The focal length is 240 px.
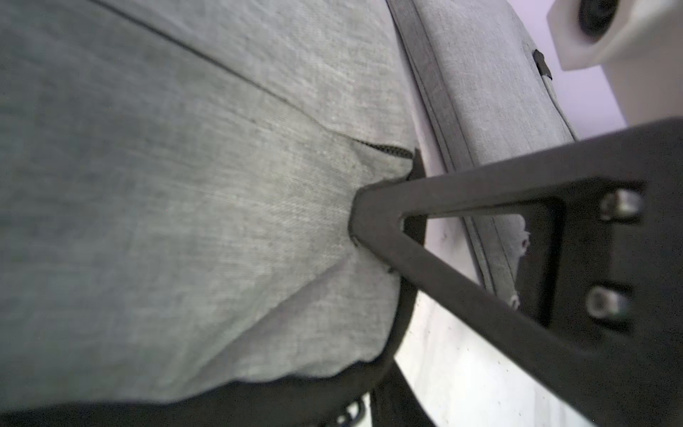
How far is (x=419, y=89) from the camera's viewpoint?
0.20m

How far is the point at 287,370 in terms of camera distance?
7.0cm

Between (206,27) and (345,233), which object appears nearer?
(206,27)

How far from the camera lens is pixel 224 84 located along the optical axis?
0.218 feet

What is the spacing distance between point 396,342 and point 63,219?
0.330ft

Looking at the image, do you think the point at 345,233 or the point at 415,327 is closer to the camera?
the point at 345,233

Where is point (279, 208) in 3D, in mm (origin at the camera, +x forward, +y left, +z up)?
(73, 18, 1)

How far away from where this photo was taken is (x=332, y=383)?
2.94 inches

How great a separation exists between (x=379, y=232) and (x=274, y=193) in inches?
1.56

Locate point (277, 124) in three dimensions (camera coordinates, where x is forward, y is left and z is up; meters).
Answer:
(0.074, 0.019, 0.025)

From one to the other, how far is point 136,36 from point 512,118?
0.27m

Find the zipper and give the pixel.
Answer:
(392, 149)

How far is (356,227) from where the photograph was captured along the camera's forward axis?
9.2 cm

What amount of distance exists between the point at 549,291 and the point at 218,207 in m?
0.10

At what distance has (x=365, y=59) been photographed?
0.10 meters

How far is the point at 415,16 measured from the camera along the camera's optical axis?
0.19 m

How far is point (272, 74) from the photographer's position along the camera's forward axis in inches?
2.93

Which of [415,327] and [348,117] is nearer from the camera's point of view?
[348,117]
